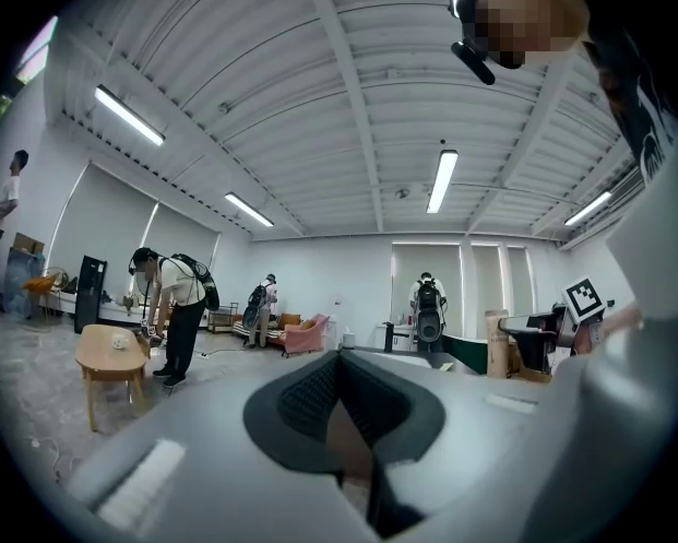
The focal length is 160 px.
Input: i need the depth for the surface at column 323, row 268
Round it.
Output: 3.9 m
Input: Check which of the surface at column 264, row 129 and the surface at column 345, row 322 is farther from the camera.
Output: the surface at column 345, row 322
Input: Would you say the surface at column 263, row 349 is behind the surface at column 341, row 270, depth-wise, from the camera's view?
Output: no
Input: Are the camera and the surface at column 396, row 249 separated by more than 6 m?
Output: no
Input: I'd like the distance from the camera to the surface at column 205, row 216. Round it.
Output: 3.2 m
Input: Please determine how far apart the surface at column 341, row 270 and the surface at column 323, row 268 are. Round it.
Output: 0.4 m
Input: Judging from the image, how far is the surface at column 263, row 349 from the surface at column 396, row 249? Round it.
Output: 3.6 m
